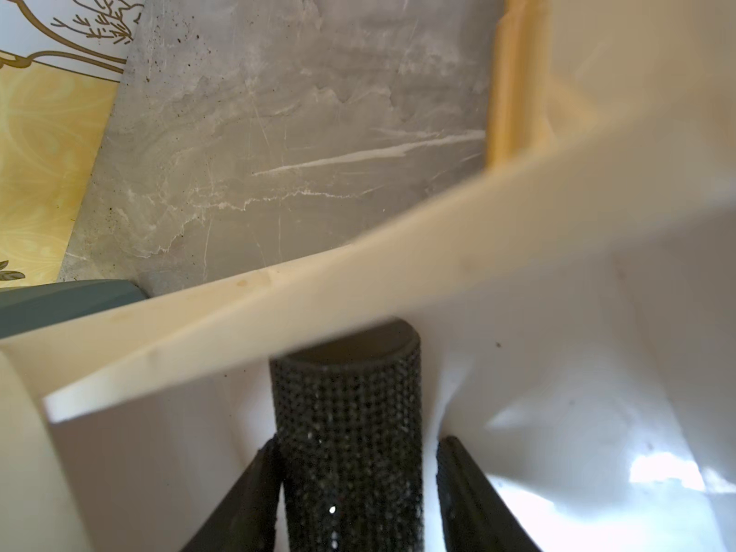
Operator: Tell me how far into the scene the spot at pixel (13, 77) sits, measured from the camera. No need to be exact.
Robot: About 25 centimetres.
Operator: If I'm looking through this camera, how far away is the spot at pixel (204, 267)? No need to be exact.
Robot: 27 centimetres, roughly.
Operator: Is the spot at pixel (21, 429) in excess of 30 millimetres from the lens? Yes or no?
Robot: yes
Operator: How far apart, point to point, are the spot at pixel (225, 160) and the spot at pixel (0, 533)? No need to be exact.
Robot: That's roughly 22 centimetres.
